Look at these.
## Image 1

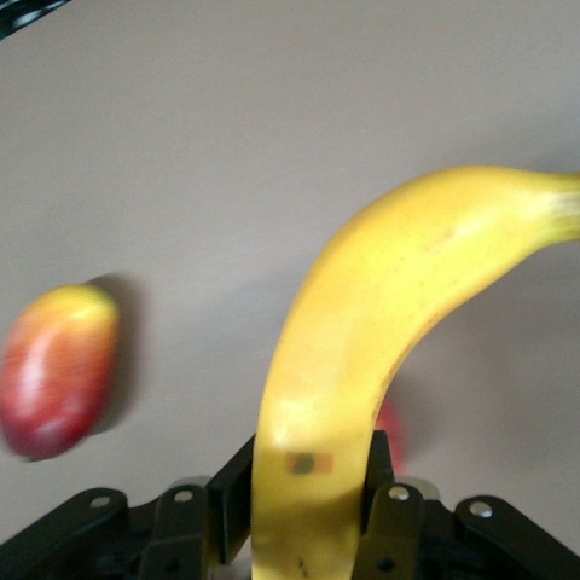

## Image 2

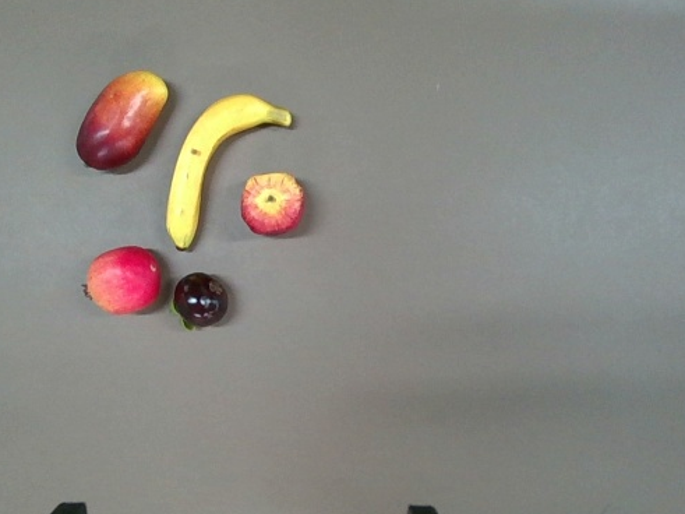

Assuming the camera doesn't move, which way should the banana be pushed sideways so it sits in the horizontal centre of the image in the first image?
left
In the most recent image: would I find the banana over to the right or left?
left
